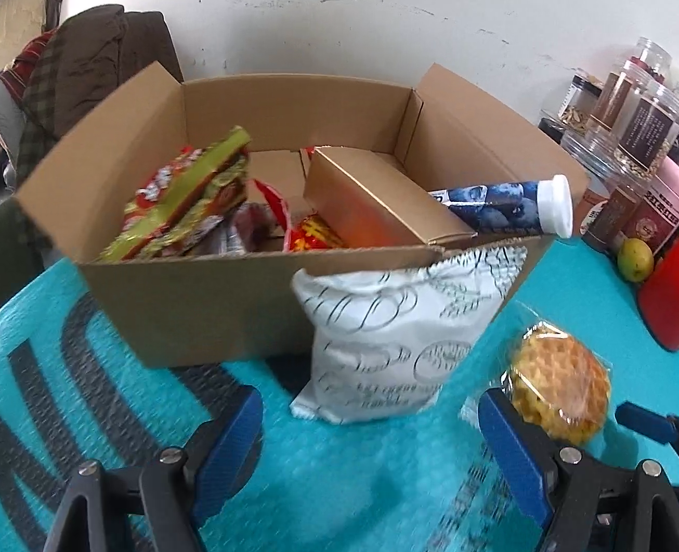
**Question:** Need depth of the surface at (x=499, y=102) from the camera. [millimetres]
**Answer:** 184 mm

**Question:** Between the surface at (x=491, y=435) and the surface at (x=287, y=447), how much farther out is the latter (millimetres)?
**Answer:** 46 mm

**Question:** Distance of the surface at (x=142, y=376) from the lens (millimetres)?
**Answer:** 147 mm

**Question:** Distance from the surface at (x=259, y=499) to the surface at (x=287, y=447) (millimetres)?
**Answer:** 30 mm

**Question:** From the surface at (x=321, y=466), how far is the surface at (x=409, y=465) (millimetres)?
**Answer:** 44 mm

